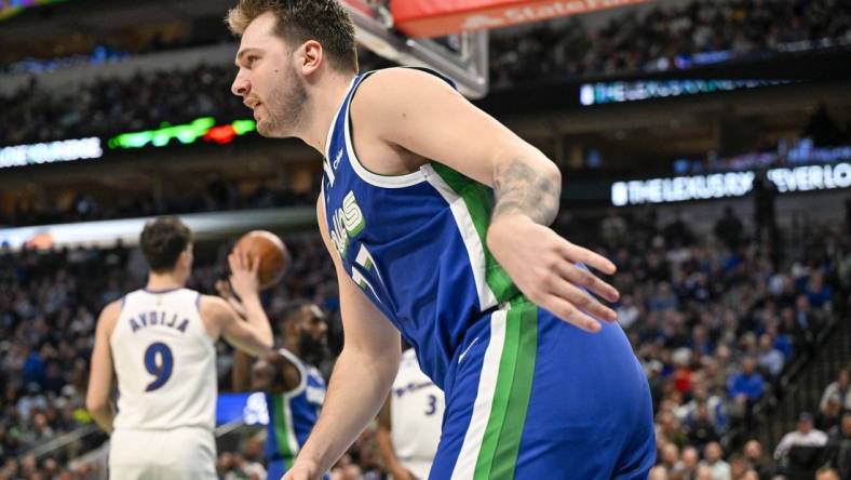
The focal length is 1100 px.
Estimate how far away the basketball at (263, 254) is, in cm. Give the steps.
Opposite edges: (248, 232), (277, 283)
Real span ≈ 30.9 cm
Span in pixels = √((277 - 248)² + (283 - 232)²) = 59 px
Distance = focal length · real span / span in pixels = 1100 · 30.9 / 59 = 576.1 cm
